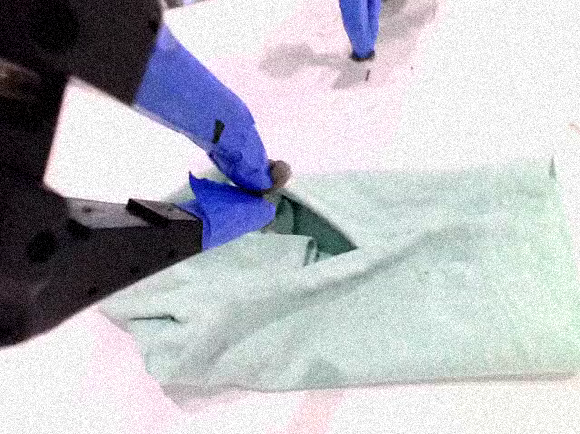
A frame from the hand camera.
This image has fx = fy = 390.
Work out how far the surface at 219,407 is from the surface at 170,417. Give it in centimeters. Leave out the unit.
2.6
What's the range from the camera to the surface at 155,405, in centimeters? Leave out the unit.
19.2
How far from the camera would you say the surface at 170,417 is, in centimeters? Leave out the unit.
18.6
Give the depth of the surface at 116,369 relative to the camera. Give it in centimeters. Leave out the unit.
21.2
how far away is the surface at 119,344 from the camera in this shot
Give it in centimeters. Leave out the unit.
21.9
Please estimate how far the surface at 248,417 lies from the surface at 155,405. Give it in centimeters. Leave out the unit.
5.2
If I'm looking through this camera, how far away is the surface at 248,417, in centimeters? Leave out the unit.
17.3
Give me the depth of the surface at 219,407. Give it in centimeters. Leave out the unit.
18.0
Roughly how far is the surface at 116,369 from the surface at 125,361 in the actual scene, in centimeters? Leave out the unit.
0.6
